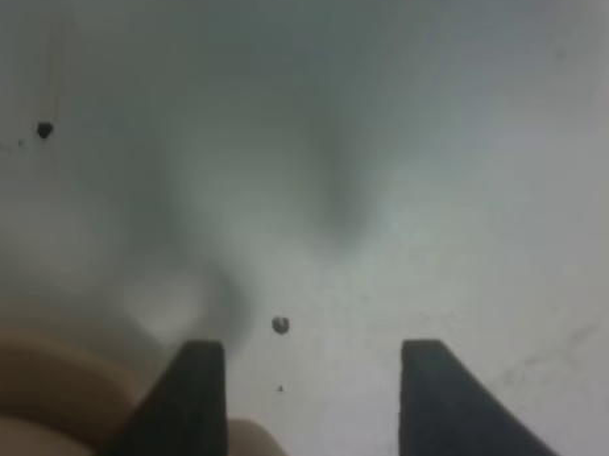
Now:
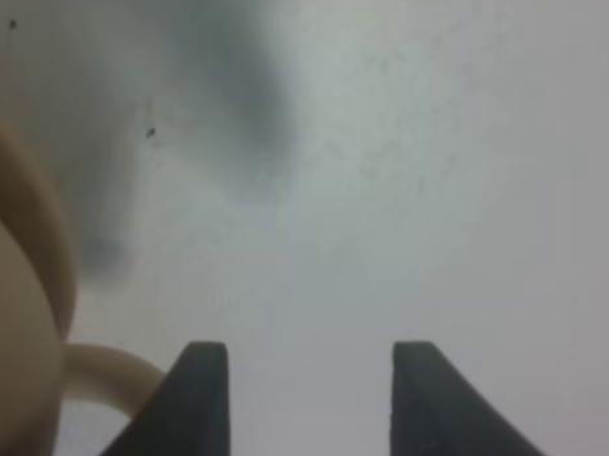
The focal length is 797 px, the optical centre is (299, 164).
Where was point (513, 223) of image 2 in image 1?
out of view
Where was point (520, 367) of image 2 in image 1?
out of view
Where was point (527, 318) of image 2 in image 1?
out of view
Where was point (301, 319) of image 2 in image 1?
out of view
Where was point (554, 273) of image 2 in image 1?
out of view
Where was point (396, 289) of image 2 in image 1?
out of view
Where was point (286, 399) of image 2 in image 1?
out of view
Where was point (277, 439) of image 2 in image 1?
out of view
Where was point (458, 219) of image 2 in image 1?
out of view
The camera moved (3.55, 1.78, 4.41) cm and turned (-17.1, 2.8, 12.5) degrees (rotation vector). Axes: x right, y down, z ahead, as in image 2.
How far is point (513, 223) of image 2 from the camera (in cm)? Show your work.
Match in image 1: out of view, so can't triangulate
Depth by eye ~ 19.0 cm
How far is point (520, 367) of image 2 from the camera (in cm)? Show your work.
Match in image 1: out of view, so can't triangulate
Depth by eye ~ 21.5 cm
